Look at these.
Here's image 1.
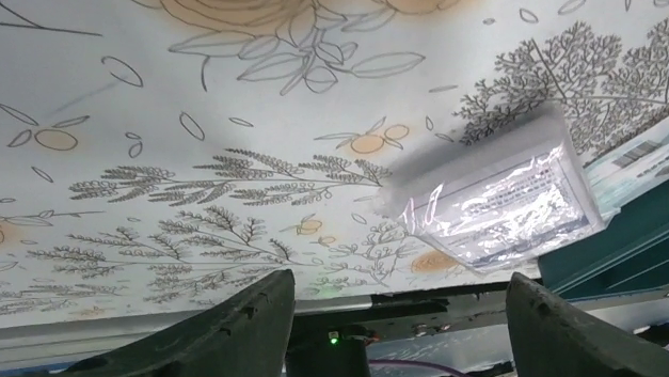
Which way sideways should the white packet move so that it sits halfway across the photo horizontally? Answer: left
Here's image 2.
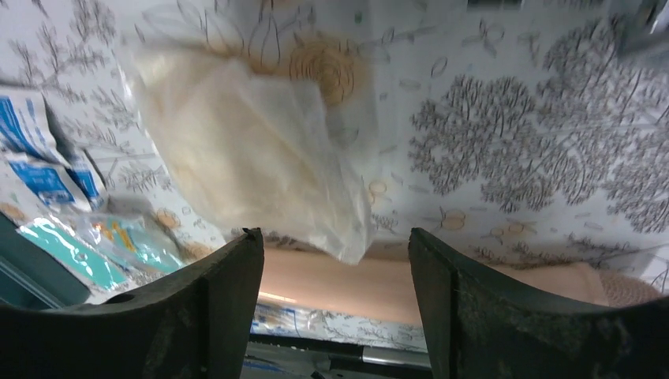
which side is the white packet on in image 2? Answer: left
